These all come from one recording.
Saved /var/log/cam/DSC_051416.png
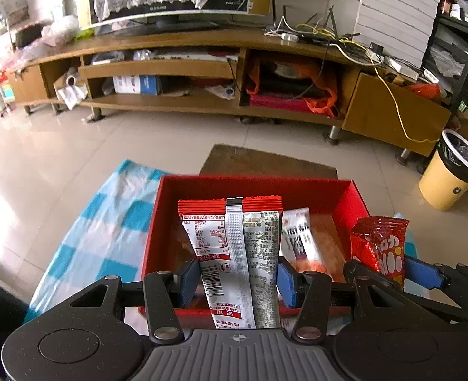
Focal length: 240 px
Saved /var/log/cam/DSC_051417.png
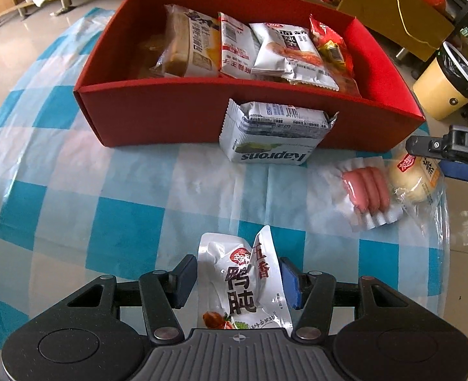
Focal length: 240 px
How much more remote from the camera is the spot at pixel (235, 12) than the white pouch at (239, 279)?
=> 0.093 m
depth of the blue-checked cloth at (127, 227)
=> 0.161 m
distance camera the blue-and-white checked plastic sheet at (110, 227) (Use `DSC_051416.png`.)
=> 0.326 m
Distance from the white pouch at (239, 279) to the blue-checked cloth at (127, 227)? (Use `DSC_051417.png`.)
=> 0.089 m
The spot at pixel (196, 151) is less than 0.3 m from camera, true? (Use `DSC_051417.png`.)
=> yes
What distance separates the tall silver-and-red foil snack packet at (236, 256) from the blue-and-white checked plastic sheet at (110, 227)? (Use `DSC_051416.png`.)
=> 0.269 m
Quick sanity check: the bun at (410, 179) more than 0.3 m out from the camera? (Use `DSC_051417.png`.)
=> no
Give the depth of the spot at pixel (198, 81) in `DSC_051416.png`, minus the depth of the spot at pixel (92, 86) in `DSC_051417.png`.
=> 0.850 m
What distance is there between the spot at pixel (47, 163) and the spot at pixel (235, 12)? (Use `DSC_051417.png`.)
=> 0.254 m
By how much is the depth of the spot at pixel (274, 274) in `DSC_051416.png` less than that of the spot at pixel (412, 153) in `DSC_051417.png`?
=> 0.032 m
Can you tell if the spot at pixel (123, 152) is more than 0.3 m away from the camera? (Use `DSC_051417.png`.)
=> no
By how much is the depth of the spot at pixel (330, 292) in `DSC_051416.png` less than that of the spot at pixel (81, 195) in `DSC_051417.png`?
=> 0.080 m
